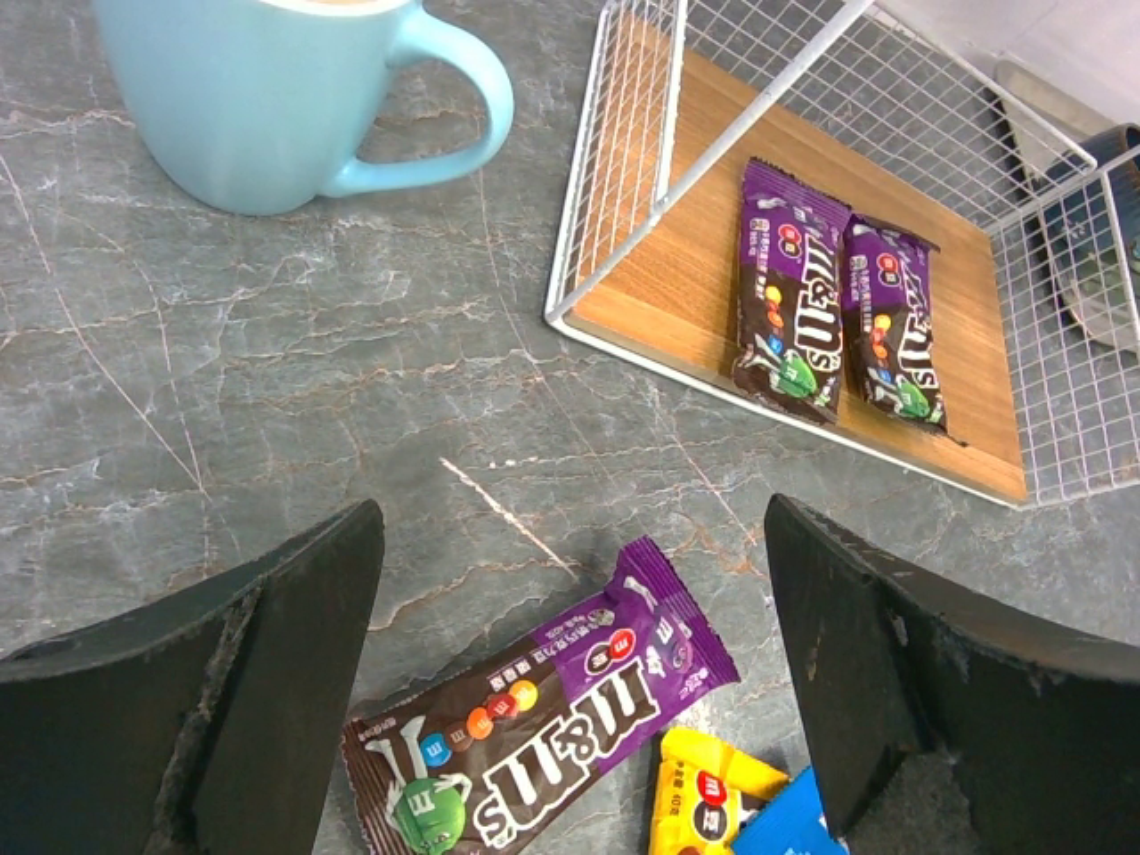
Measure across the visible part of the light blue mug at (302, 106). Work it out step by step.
True size ≈ 11.4 cm
Opposite edges: (127, 106), (512, 106)
Size in pixels = 512 − 127 = 385 px
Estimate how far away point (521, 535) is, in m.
0.253
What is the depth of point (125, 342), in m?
0.212
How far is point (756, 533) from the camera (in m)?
0.305
